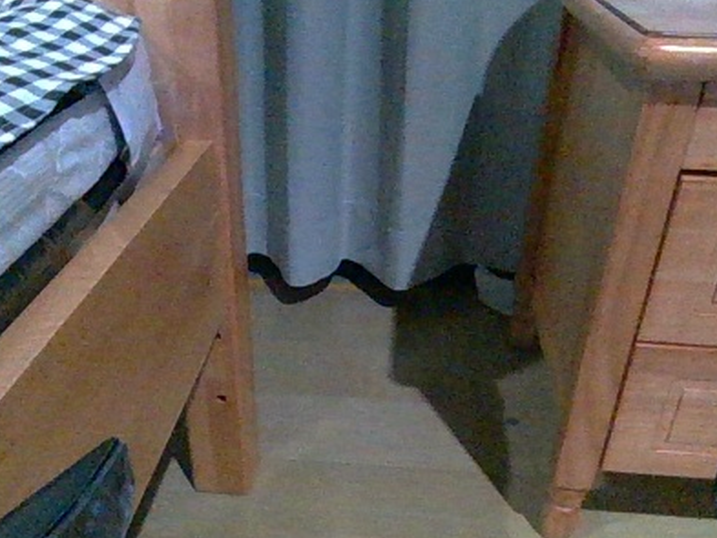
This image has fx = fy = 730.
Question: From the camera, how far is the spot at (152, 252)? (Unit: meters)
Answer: It's about 0.443 m away.

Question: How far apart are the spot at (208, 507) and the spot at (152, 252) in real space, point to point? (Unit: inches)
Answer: Roughly 15.0 in.

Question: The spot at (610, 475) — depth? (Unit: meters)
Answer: Around 0.775 m.

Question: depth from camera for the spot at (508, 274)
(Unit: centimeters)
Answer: 108.7 cm or so.

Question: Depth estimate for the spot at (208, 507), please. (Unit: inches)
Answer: The spot at (208, 507) sits about 28.6 in away.

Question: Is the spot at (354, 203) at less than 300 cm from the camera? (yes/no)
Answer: yes

